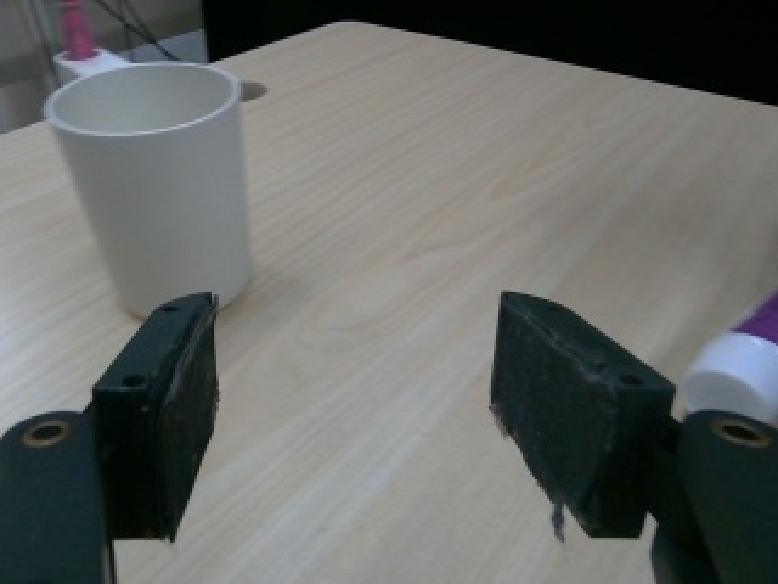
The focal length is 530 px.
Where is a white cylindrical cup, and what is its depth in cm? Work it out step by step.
Position in the image: (183, 244)
Edge pixels: (79, 197), (243, 177)
Size in the image = sqrt((243 - 79)^2 + (197 - 177)^2) = 165 px
True size: about 6.5 cm
Distance = focal length * true size / size in the image = 530 * 6.5 / 165 = 20.9 cm
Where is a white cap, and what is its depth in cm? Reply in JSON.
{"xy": [745, 375], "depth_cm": 18.1}
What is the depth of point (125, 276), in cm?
23.0
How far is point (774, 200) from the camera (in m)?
0.318
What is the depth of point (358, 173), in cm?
35.4
